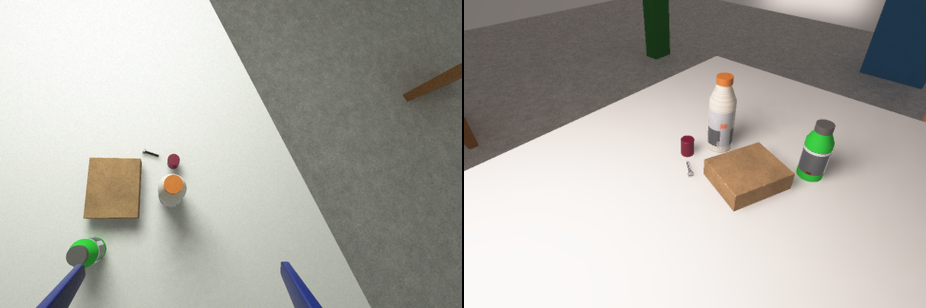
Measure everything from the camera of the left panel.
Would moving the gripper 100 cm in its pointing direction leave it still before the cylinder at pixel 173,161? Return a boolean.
False

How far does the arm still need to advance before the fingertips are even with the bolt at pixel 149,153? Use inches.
16.7 in.

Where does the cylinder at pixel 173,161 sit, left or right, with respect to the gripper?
Left.

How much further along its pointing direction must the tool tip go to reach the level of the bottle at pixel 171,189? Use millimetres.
259 mm.

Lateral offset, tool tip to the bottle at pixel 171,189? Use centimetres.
Left: 3.3 cm.

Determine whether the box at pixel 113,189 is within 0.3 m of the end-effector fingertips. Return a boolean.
False

